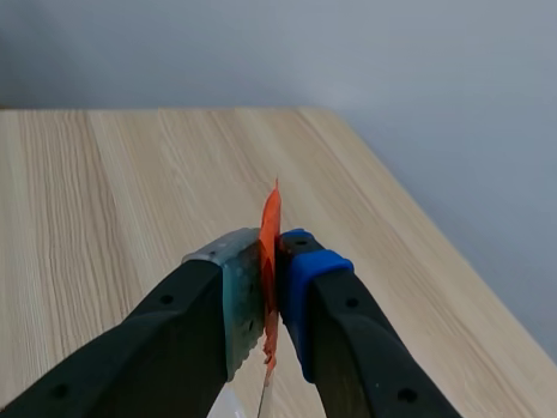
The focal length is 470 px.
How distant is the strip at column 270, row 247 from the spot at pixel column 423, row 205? Approx. 80.5 centimeters.
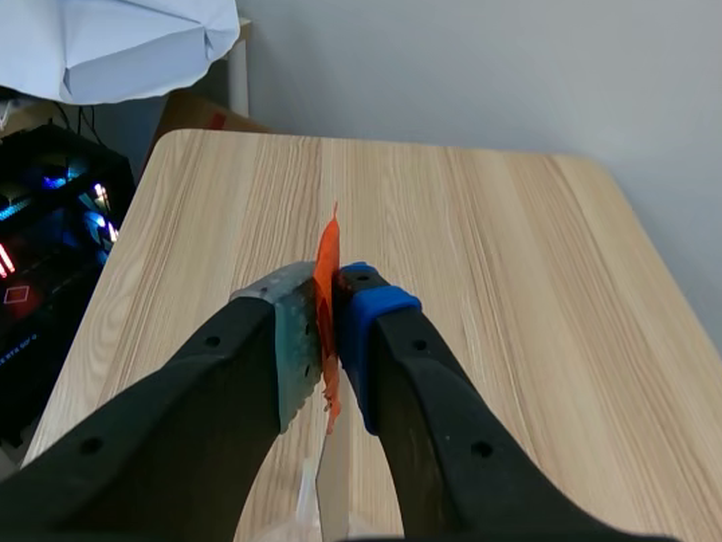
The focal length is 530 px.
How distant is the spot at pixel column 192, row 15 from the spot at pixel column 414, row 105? Approx. 35.1 centimeters.
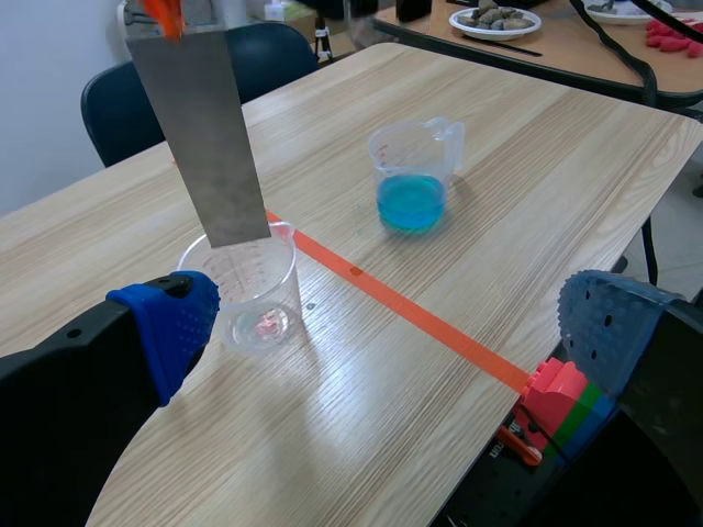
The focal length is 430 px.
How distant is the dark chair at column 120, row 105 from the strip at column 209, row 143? Approx. 53.8 centimeters.
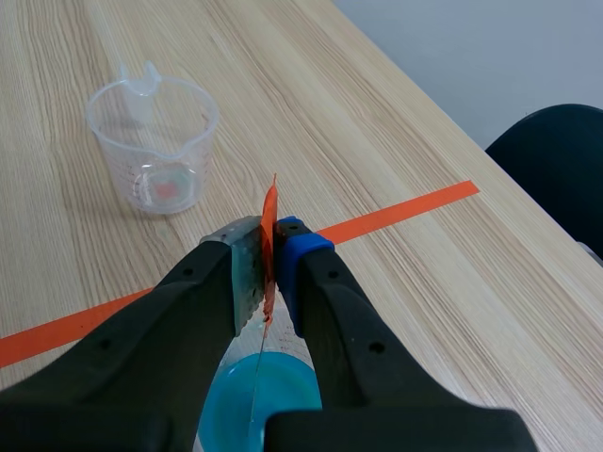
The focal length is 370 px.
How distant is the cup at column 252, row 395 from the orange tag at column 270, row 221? Approx. 16.6 centimeters.
